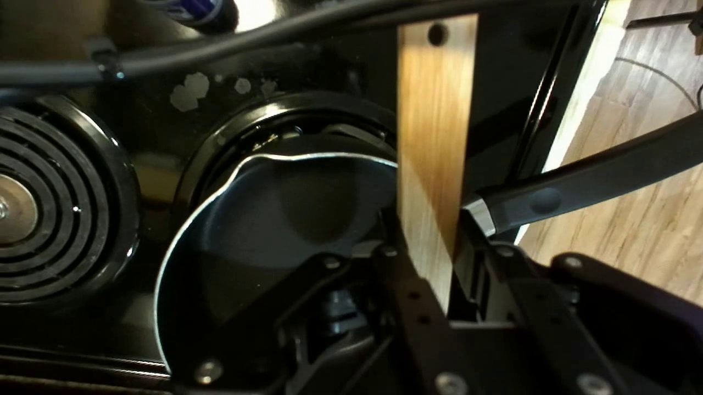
### What's the distance to the spot at pixel (556, 202) from the camera position (millimetres)? Digits only.
263

### depth of the black pot at pixel (252, 220)
Report lengths in millimetres. Digits only.
314

### For this photo, is the spot at pixel (340, 118) or the spot at pixel (464, 117) closer to the camera?
spot at pixel (464, 117)

### From where this photo was taken, how far away is the spot at pixel (125, 261) (millimetres)? Digits only.
319

